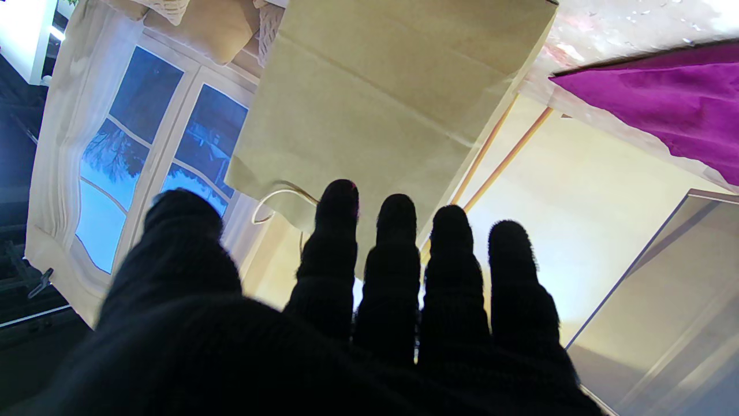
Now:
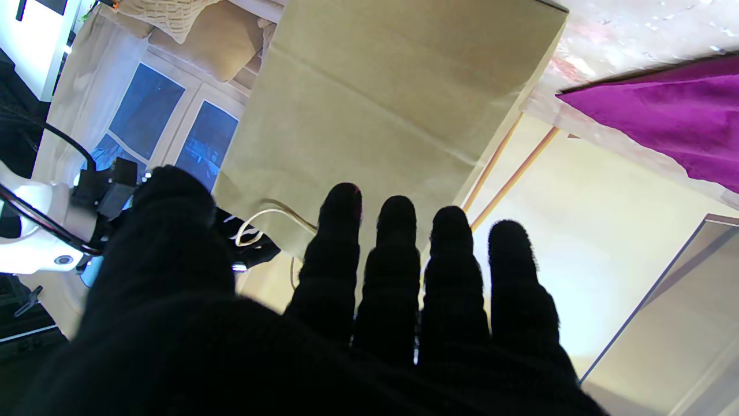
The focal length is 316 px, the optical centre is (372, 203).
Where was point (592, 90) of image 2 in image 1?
[582, 74]
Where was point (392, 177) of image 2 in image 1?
[395, 159]
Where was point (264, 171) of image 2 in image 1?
[275, 154]
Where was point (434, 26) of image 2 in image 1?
[434, 17]
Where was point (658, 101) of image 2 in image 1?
[640, 85]
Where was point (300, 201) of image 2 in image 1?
[310, 182]
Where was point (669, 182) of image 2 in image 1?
[655, 159]
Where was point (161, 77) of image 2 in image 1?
[159, 60]
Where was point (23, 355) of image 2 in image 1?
[33, 337]
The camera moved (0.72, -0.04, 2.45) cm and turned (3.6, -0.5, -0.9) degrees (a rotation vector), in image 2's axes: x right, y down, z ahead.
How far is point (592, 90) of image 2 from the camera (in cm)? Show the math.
Same point in image 1: (582, 74)
Lens distortion: small
Corrected for the turn = (582, 74) rotated by (-3.6, 0.5, 0.9) degrees = (583, 99)
Disparity in x = 583 − 592 = -9 px, too small to triangulate
Depth ≈ 29.1 cm
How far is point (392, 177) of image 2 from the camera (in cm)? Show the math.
Same point in image 1: (395, 159)
Lens distortion: small
Corrected for the turn = (395, 159) rotated by (-3.6, 0.5, 0.9) degrees = (398, 179)
Disparity in x = 398 − 392 = 6 px, too small to triangulate
Depth ≈ 24.0 cm
